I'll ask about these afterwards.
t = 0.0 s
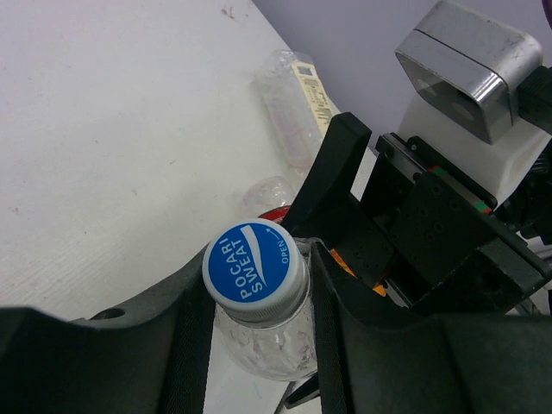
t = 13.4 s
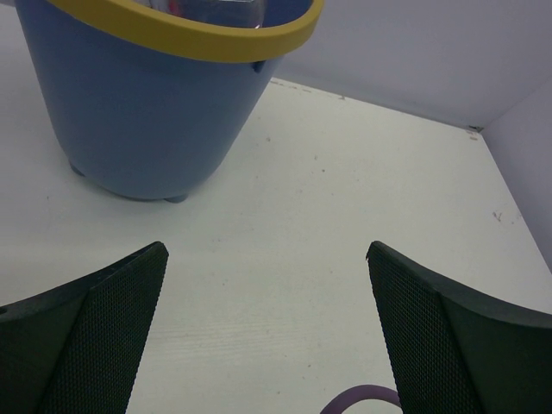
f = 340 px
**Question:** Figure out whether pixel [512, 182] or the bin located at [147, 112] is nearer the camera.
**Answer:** bin located at [147, 112]

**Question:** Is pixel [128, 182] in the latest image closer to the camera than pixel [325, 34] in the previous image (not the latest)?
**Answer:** Yes.

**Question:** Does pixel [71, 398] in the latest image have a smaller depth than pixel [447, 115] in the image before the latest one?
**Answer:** Yes.

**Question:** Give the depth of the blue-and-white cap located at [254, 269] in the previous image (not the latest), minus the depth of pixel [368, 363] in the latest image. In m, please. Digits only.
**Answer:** -0.324

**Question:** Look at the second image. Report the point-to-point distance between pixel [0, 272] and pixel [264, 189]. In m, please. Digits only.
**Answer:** 0.321

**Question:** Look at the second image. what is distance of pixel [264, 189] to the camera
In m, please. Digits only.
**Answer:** 0.506

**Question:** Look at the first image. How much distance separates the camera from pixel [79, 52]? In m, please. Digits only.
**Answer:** 0.373

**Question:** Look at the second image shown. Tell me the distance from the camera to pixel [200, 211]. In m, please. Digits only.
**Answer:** 0.447

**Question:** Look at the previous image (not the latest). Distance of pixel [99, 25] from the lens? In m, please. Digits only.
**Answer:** 0.404

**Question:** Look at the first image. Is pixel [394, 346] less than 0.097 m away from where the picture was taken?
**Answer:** Yes.

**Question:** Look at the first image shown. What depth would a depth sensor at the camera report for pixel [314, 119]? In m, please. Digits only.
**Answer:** 0.468

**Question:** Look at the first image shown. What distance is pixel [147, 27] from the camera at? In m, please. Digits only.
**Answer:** 0.453

